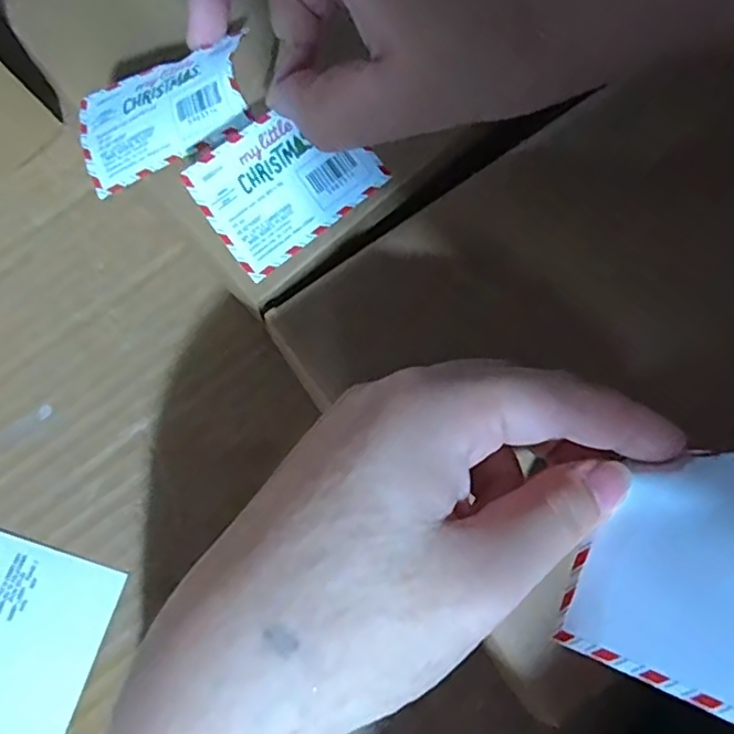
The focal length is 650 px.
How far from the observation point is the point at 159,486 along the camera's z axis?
0.255 m

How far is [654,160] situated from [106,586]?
256 millimetres

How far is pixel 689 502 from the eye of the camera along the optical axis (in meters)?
0.177

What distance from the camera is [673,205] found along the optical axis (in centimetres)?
23.4

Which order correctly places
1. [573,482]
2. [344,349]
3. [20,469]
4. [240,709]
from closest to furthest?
[240,709]
[573,482]
[344,349]
[20,469]

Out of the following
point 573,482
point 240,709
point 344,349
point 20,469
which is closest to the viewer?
point 240,709

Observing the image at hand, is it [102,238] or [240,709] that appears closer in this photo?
[240,709]

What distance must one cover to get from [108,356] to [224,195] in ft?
0.307

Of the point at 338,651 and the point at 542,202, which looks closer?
the point at 338,651

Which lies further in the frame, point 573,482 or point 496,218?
point 496,218

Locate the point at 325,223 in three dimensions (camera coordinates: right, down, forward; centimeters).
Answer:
(-1.5, -5.2, 23.3)

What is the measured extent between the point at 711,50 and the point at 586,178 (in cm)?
5.6

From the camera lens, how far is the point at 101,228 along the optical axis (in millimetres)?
275

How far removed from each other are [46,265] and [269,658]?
0.695 ft

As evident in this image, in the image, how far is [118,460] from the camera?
257 mm

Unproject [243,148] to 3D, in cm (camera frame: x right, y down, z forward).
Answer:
(-4.1, -7.3, 21.6)

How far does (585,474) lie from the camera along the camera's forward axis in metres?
0.179

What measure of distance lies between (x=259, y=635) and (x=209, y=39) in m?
0.177

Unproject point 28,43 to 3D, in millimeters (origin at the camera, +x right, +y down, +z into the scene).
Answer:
(-133, -127, 253)

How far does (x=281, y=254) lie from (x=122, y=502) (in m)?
0.116

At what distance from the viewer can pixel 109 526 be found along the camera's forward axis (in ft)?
0.828

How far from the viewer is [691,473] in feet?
0.600

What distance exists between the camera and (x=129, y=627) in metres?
0.243
